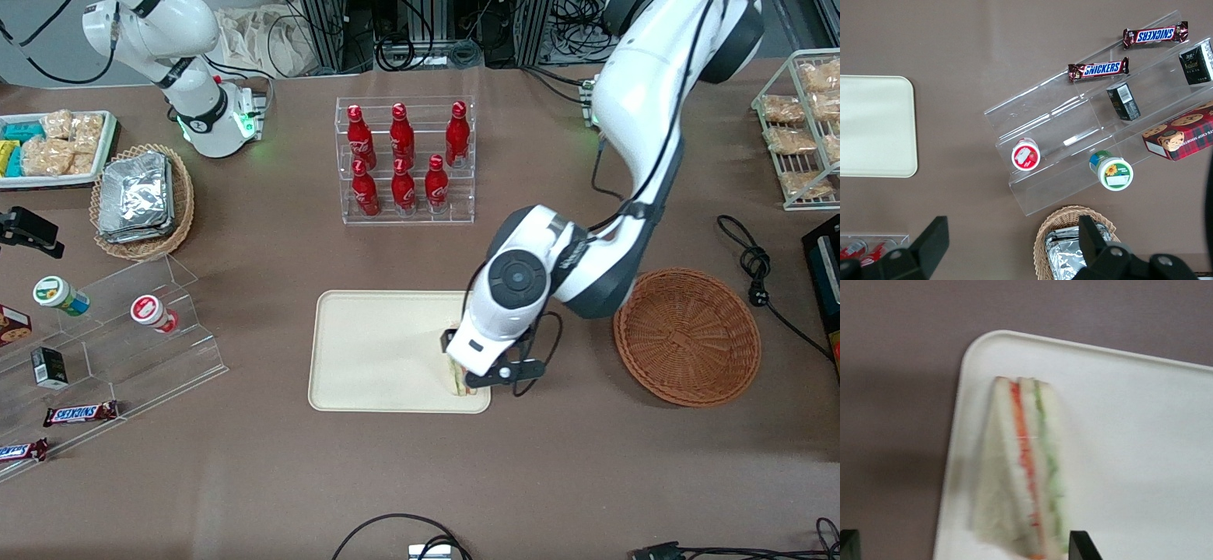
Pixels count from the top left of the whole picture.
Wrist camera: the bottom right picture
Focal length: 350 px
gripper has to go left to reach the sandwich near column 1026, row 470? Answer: no
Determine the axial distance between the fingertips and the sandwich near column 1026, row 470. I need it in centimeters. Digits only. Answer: 8.4
